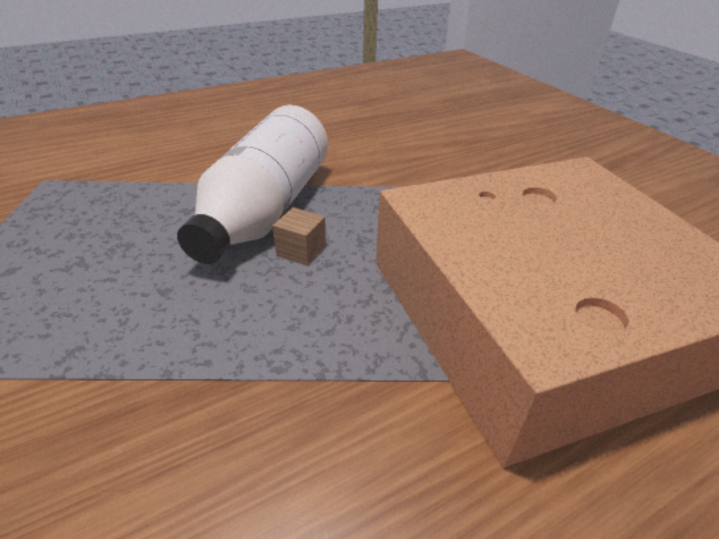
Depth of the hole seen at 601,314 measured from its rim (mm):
5 mm
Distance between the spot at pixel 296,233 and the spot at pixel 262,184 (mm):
41 mm
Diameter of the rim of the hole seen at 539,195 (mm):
21 mm
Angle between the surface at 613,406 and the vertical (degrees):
0 degrees
